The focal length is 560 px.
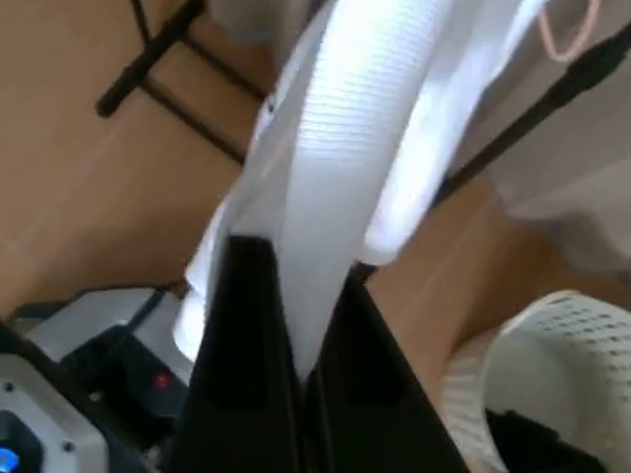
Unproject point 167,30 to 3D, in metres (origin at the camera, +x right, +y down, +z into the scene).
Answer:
(-0.373, -0.521, 1.402)

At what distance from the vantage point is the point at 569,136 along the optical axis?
1.095 metres

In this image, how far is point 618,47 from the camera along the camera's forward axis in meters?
0.534

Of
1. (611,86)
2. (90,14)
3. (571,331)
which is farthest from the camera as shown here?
(90,14)

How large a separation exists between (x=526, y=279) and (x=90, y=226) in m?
1.050

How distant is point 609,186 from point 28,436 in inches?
41.39

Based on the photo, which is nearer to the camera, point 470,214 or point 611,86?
point 611,86

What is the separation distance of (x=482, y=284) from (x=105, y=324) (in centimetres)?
87.0

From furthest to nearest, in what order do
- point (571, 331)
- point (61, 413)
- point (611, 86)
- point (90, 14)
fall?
point (90, 14) > point (571, 331) > point (611, 86) > point (61, 413)

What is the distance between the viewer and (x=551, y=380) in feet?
4.406

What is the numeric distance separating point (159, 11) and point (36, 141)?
1.520 ft

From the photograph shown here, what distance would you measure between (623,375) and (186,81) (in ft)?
3.851

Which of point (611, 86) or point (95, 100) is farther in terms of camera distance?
point (95, 100)

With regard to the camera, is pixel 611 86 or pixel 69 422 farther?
pixel 611 86

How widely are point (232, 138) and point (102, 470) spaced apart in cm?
108.8

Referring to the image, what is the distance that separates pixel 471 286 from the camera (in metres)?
1.382

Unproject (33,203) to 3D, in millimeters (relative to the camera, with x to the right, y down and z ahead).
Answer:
(-679, -80, 1287)

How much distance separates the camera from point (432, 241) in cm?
139.3

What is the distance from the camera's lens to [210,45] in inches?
56.61

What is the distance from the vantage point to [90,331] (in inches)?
39.29

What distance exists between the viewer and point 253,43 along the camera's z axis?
1457 mm

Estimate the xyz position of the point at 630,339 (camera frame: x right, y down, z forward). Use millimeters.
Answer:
(584, 195, 1122)

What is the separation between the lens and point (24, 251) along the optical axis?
126.1 cm
